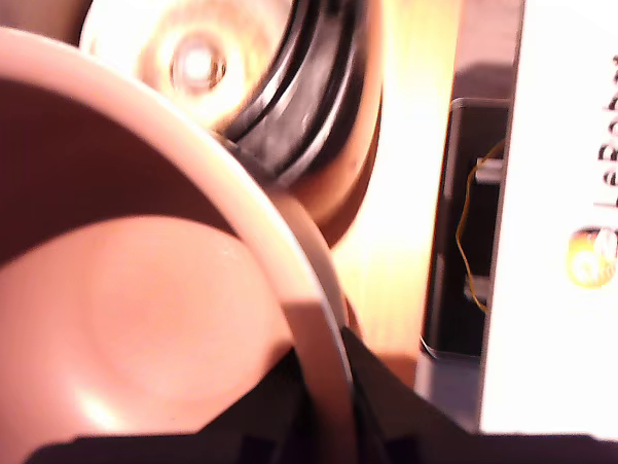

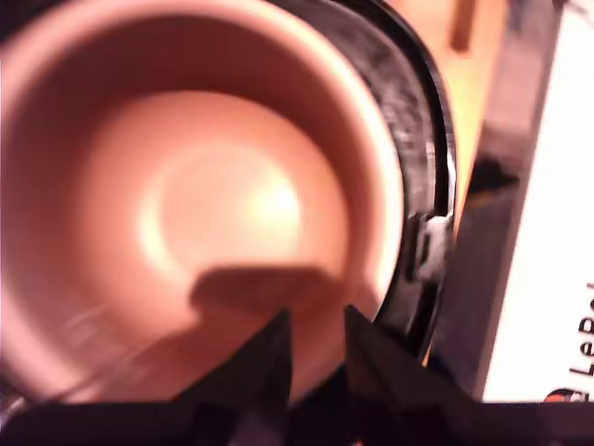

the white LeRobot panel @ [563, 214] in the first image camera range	32.7 centimeters
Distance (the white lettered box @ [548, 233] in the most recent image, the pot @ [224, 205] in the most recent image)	25.8 centimeters
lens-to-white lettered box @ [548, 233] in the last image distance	31.5 centimeters
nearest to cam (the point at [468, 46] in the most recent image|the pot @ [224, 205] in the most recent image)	the pot @ [224, 205] in the most recent image
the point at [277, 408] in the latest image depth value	10.4 centimeters
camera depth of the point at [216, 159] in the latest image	17.6 centimeters
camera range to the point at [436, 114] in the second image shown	16.0 centimeters
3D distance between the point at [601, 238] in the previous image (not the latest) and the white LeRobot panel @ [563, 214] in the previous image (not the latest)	3.1 centimeters
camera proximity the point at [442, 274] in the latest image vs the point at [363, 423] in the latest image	the point at [363, 423] in the latest image
